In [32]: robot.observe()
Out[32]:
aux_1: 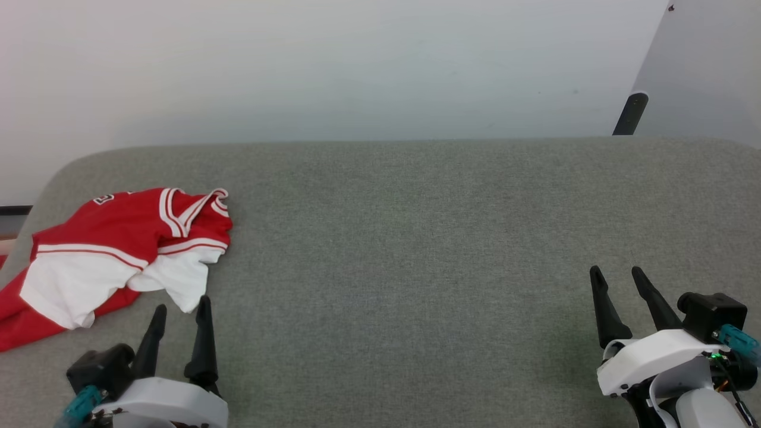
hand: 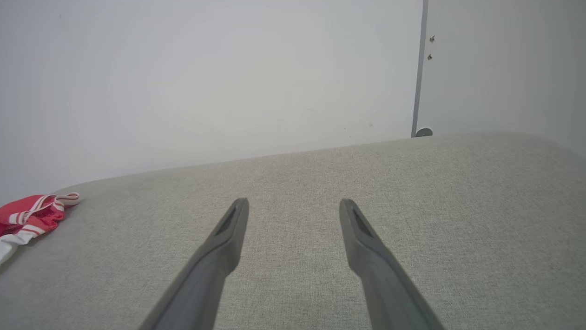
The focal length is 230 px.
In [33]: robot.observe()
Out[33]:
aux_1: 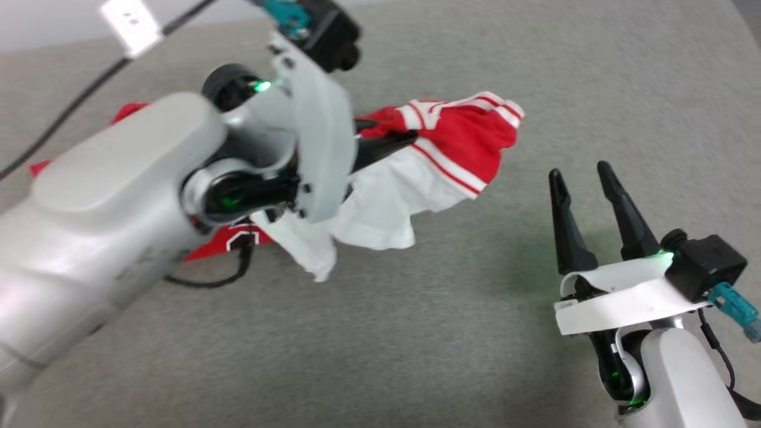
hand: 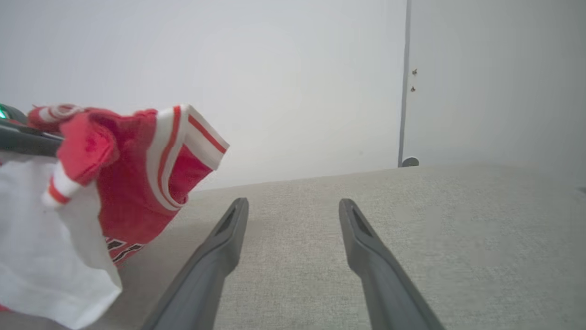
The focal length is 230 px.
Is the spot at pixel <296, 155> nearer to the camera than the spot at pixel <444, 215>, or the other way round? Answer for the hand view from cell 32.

Looking at the spot at pixel <444, 215> and the spot at pixel <296, 155>, the camera sits closer to the spot at pixel <444, 215>.

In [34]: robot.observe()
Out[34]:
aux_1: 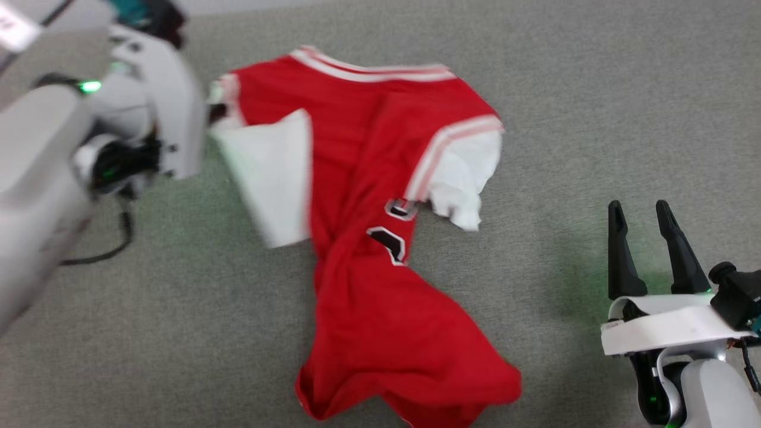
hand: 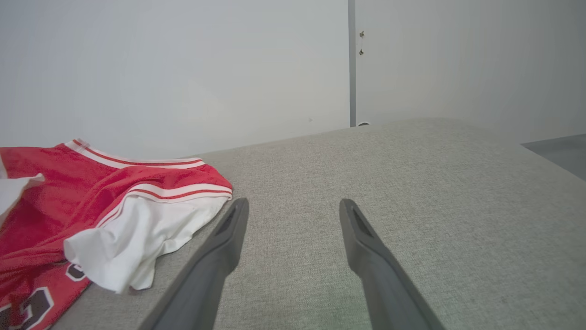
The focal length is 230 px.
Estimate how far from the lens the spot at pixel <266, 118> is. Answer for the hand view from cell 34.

The range from the camera to the spot at pixel <266, 118> is 58.3 cm.

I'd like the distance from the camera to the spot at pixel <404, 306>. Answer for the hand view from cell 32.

The spot at pixel <404, 306> is at a depth of 5.8 cm.

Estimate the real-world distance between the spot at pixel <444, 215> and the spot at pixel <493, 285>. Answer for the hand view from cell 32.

distance from the spot at pixel <444, 215> to the spot at pixel <493, 285> is roughly 7.8 cm

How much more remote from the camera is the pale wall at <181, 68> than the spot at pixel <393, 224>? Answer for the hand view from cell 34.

How much farther the pale wall at <181, 68> is than the spot at pixel <393, 224> from the camera: 32.6 cm.

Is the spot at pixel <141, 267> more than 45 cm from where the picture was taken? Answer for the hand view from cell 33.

no

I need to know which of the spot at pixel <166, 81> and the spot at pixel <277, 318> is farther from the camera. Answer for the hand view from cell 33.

Ranking the spot at pixel <166, 81> and the spot at pixel <277, 318> by depth, the farther comes out as the spot at pixel <166, 81>.

